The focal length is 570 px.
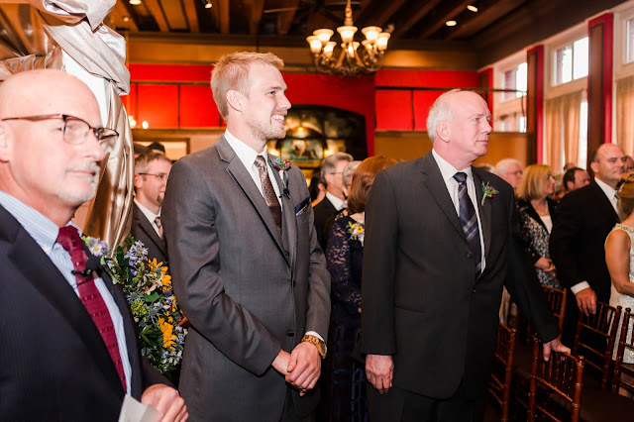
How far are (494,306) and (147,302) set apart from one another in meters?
1.41

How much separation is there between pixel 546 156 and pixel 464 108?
10.3 meters

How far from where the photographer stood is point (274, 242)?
6.41 feet

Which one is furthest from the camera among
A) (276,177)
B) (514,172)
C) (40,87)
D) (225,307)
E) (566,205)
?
(514,172)

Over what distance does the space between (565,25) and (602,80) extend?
1.59m

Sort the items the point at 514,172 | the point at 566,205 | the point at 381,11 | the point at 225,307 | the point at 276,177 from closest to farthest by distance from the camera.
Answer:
the point at 225,307 < the point at 276,177 < the point at 566,205 < the point at 514,172 < the point at 381,11

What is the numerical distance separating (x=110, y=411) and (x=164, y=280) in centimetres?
105

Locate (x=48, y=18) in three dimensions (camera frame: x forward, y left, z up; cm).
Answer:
(191, 90, 64)

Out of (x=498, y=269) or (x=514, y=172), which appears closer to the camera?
(x=498, y=269)

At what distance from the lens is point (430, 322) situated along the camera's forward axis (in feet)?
7.68

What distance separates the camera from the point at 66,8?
5.83ft

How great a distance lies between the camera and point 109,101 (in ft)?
6.59

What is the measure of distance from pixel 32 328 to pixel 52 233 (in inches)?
8.9

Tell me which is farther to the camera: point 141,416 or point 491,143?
point 491,143

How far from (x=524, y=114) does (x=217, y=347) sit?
1227 centimetres

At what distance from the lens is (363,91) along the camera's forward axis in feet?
42.3

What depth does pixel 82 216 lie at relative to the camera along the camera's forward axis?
2.21m

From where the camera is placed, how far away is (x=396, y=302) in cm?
241

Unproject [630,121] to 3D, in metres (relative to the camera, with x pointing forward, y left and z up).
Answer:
(9.17, -5.03, 1.44)

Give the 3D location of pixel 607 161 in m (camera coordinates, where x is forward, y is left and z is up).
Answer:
(4.62, -2.35, 0.40)

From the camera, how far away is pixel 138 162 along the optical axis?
3549 millimetres

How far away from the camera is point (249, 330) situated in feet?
5.98

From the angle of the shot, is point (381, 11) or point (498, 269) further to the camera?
point (381, 11)
